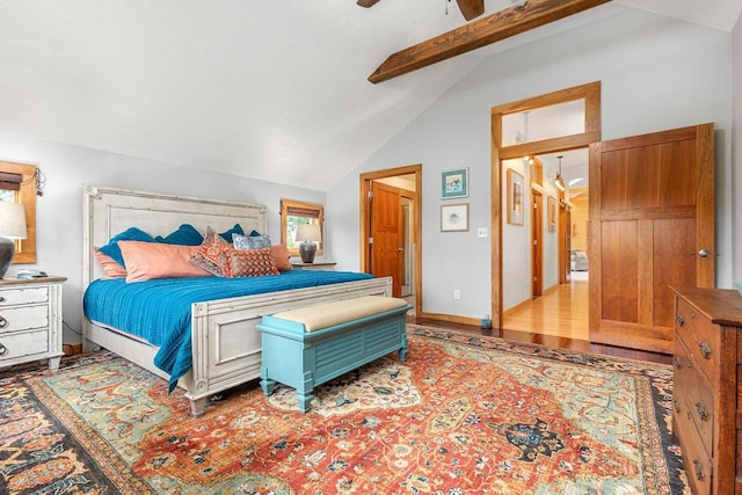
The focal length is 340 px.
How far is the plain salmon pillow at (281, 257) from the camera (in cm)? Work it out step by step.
Opposite edges: (277, 244), (286, 270)
Actual size ≈ 30.3 cm
Apparent size = sqrt((286 - 277)^2 + (270 - 244)^2) = 28 px
Depth = focal length * actual size / apparent size = 340 * 30.3 / 28 = 367.9 cm
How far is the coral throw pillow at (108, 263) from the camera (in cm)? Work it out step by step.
Opposite edges: (94, 254), (126, 277)
Actual size ≈ 35.2 cm
Apparent size = sqrt((126 - 94)^2 + (277 - 254)^2) = 39 px
Depth = focal length * actual size / apparent size = 340 * 35.2 / 39 = 306.9 cm
